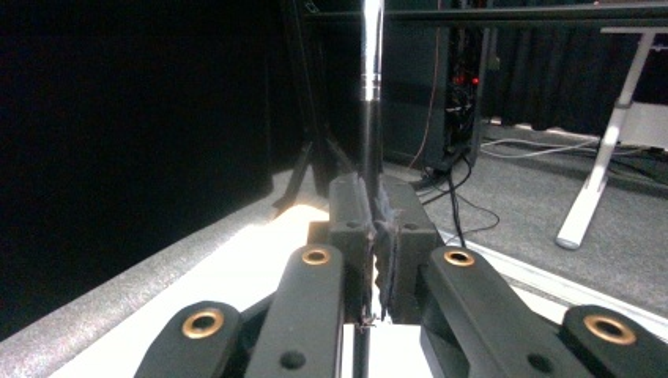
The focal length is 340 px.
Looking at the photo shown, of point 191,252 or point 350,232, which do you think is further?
point 191,252

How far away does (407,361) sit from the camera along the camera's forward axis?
0.31 metres

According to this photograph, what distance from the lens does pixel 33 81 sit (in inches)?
28.15

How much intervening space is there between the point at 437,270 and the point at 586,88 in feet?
6.87

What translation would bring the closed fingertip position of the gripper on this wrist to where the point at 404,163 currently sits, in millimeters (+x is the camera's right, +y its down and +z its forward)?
(323, -127, 1500)

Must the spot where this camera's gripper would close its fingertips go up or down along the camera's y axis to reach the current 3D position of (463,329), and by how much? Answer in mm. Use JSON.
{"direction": "down", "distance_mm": 16}

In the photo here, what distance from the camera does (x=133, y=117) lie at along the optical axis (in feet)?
2.94

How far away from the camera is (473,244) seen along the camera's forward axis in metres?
1.26

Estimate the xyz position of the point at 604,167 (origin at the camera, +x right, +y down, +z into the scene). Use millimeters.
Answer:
(1045, -81, 1311)

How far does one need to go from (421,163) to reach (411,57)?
46.7cm

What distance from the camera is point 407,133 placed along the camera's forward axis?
1.50m

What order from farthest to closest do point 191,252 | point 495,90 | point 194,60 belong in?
point 495,90, point 191,252, point 194,60

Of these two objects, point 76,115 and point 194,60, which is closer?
point 76,115

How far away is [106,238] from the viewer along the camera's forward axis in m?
0.91

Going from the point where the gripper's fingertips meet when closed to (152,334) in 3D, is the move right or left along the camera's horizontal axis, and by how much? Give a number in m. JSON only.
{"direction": "left", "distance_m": 0.206}

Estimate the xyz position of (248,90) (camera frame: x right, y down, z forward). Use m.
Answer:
(-0.298, -0.343, 1.196)

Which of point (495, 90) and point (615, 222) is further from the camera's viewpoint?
point (495, 90)

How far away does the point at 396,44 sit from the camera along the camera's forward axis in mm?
1324

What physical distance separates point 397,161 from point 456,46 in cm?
59.2

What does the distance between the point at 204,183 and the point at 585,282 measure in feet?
4.16

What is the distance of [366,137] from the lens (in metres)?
0.09

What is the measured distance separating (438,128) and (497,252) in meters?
0.55

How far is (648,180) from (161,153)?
191.7 centimetres

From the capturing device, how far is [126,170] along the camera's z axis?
2.991ft

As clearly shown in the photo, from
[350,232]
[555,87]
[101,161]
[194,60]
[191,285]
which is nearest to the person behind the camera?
[350,232]

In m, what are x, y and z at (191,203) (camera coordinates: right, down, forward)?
(-0.457, 0.049, 1.101)

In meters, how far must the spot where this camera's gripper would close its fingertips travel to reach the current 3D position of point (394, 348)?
0.26
